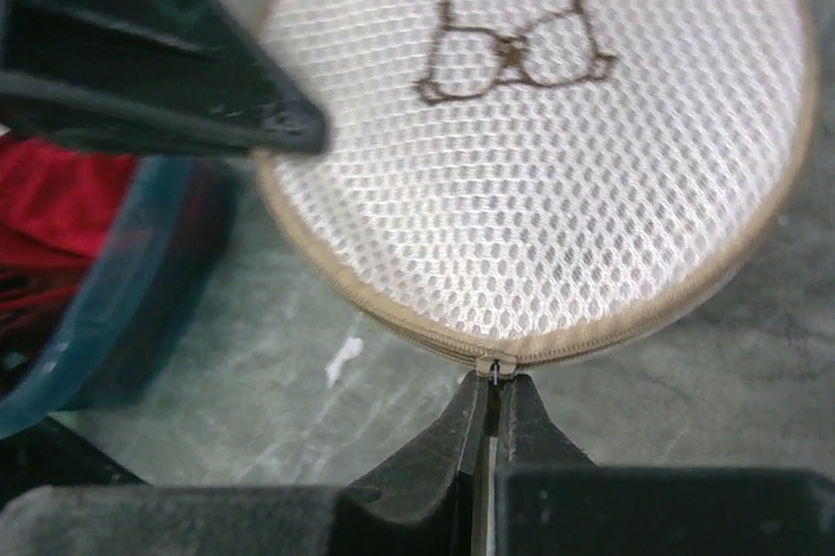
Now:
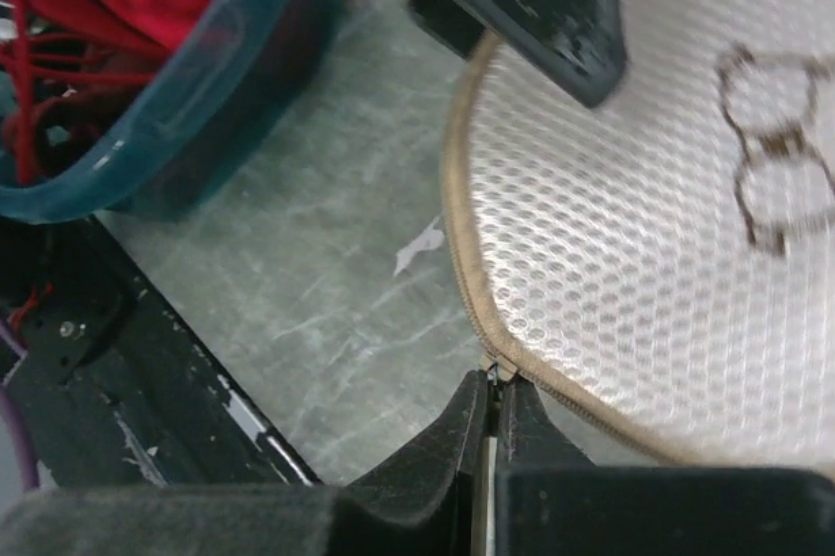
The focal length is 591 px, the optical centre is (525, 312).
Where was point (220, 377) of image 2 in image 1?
hidden
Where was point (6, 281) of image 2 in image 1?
out of view
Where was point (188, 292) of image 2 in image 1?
[156, 463]
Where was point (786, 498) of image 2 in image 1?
on the gripper
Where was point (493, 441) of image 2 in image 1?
on the gripper
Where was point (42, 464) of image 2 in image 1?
out of view
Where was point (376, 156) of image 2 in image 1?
[292, 294]
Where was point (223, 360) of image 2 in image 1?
hidden
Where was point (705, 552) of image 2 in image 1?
on the gripper
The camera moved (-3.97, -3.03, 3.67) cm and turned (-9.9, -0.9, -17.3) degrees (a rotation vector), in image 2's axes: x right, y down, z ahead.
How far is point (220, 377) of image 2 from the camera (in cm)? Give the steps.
Match in image 1: hidden, so can't triangulate
Depth by eye ≈ 32.7 cm
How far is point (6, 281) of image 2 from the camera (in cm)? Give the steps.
Match in image 1: out of view, so can't triangulate
Depth by eye ≈ 36.3 cm
